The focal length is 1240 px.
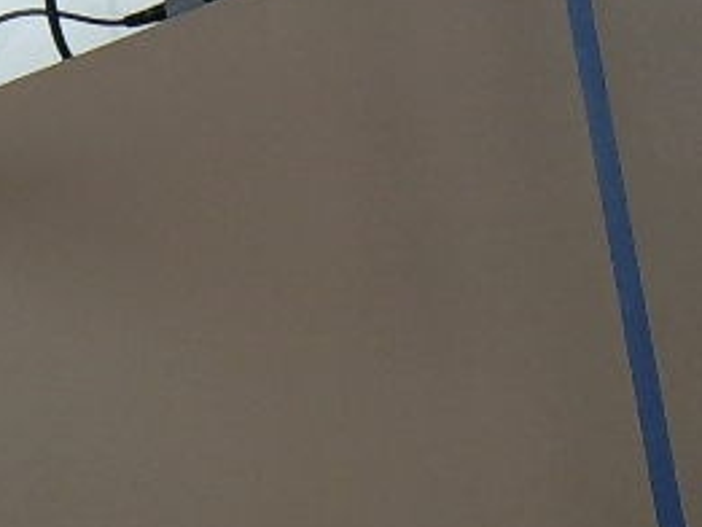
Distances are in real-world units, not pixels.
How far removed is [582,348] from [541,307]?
2.4 cm

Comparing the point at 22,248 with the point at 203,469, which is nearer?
the point at 203,469

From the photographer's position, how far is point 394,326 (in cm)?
50.4

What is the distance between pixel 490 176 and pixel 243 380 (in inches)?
5.33

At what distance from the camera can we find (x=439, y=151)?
51.6cm

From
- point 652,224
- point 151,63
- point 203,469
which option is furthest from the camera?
point 151,63

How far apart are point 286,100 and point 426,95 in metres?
0.068

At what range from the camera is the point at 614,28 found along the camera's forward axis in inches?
19.49

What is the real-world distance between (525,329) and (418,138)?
3.84 inches

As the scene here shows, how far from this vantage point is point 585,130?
48.9cm

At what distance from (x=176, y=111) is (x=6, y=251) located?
0.108 m

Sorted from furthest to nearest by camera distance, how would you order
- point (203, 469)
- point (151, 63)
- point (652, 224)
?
point (151, 63) → point (203, 469) → point (652, 224)

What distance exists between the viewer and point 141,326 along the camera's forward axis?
0.563 metres

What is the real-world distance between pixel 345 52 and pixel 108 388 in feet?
0.593

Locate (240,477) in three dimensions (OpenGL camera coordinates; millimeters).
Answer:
(-46, -89, -518)

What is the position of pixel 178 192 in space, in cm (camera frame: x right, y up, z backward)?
(-7.6, 3.1, -57.3)

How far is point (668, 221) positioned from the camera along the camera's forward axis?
1.517ft

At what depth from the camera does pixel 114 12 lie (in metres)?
0.756

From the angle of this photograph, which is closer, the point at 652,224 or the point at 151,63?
the point at 652,224

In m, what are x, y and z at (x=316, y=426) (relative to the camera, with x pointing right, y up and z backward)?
(-0.014, -0.067, -0.508)

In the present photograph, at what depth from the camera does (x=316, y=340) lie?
0.520 m

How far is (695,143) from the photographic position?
46.6cm
